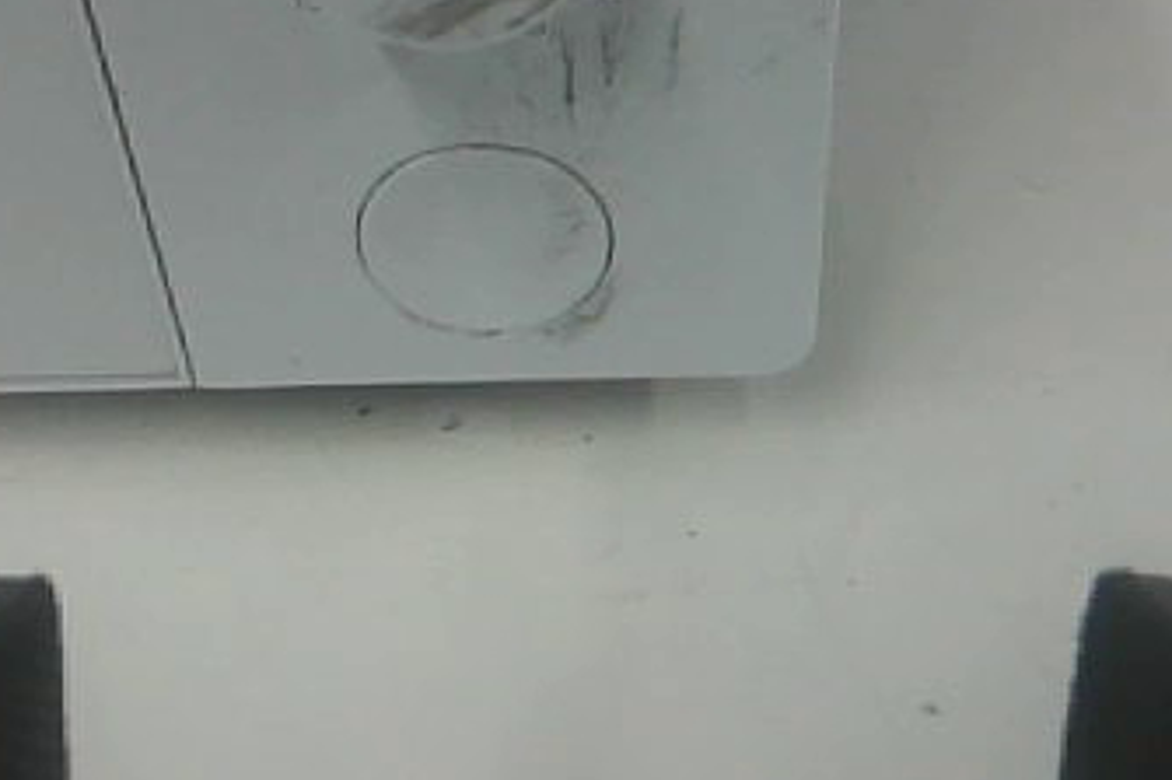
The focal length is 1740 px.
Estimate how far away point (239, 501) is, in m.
0.27
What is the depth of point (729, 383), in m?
0.28
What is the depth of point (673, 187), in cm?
23.5
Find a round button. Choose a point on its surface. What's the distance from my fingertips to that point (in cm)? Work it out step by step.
Where the fingertips would meet: pixel (569, 701), depth ≈ 12.0 cm
Round button: pixel (484, 243), depth ≈ 24.2 cm
Forward = object depth - fingertip depth = 24.2 - 12.0 = 12.2 cm
Right of the fingertips ≈ -1.2 cm
Down from the fingertips ≈ -3.2 cm
Straight-line distance = sqrt(forward^2 + right^2 + down^2) = sqrt(12.2^2 + (-1.2)^2 + (-3.2)^2) = 12.7 cm
